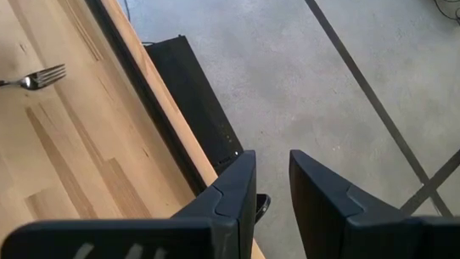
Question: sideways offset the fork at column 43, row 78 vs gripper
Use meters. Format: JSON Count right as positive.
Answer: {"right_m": -0.311}

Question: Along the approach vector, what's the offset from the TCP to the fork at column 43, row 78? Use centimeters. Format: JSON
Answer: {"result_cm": 29.9}

